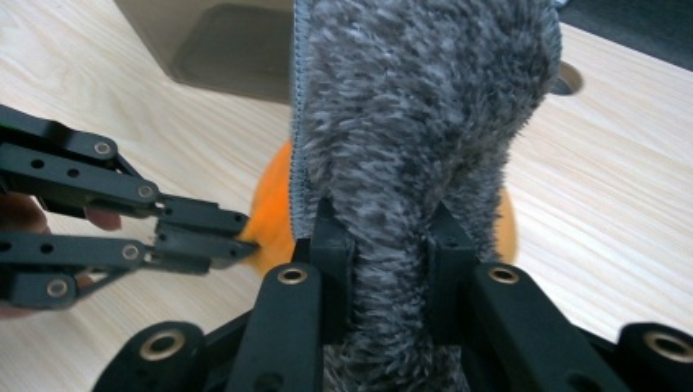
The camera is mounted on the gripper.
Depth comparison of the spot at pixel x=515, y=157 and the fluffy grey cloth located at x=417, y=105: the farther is the spot at pixel x=515, y=157.
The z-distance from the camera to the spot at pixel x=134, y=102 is 30.7 cm.
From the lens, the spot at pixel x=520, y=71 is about 7.1 cm away.
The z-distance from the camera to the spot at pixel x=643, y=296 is 23.3 cm.
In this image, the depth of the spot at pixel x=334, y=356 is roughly 8.0 cm.
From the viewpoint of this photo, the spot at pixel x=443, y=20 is 6.7 cm away.
